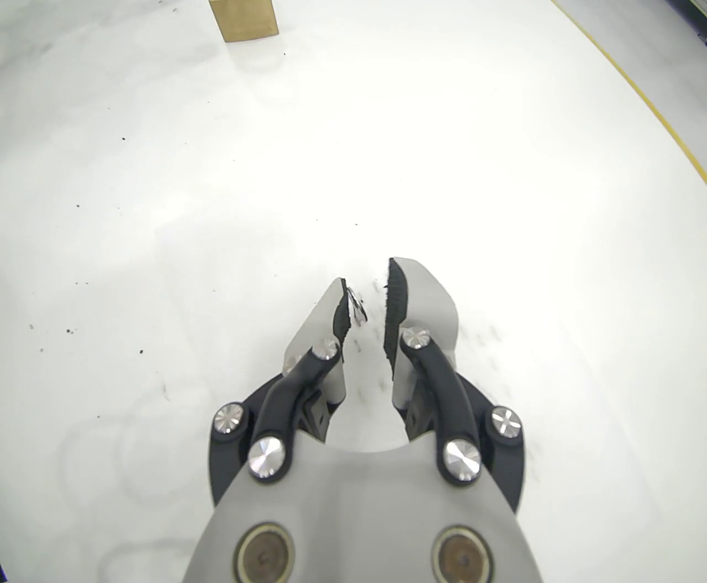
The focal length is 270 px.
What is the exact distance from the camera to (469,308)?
15.5cm

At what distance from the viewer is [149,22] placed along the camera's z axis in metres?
0.21

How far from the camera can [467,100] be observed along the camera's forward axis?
0.19 metres

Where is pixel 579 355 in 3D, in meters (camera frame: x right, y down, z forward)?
(0.131, 0.047, 0.151)

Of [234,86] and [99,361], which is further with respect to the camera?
[234,86]

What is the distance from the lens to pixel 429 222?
16.8 centimetres

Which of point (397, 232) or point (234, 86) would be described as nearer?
point (397, 232)

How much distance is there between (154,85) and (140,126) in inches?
1.56

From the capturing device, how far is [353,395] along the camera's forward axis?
141 mm

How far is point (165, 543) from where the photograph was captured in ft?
0.39

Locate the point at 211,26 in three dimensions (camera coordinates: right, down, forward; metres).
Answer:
(-0.125, -0.214, 0.208)

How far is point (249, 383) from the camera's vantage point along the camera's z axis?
0.14 metres

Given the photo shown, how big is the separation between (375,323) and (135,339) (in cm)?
14.0

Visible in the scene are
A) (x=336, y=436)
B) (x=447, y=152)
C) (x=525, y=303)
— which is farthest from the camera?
(x=447, y=152)

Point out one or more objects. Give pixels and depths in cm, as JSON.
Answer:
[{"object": "padlock", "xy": [242, 18], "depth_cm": 19.0}, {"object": "small silver key", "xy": [358, 311], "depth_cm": 15.2}]

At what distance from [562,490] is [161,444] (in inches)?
8.58

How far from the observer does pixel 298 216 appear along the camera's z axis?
0.17 meters

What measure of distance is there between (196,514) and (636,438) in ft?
0.81
